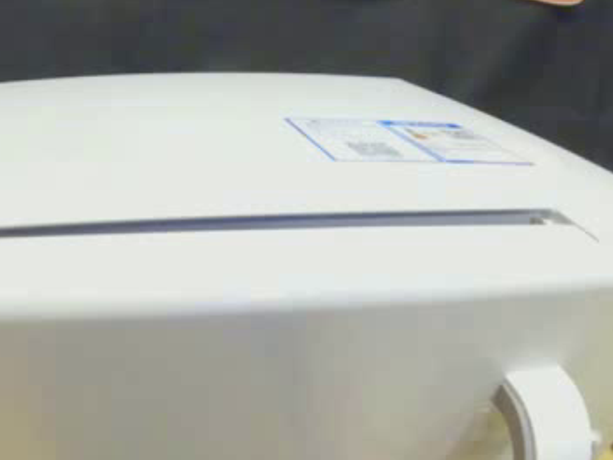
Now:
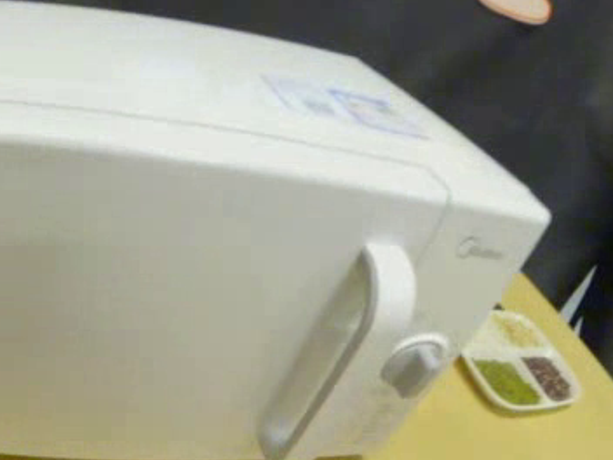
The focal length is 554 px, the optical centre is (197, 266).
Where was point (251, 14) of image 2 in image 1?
[266, 50]
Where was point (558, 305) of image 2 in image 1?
out of view
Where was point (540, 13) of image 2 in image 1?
out of view
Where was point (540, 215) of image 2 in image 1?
out of view
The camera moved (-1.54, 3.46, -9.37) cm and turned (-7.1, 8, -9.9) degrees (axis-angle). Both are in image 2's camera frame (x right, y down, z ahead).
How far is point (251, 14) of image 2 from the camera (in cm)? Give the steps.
Match in image 1: (266, 50)
Lens distortion: too large to triangulate
Depth by eye ≈ 63.6 cm
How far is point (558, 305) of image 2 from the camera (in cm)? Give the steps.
Match in image 1: out of view, so can't triangulate
Depth by eye ≈ 100.6 cm
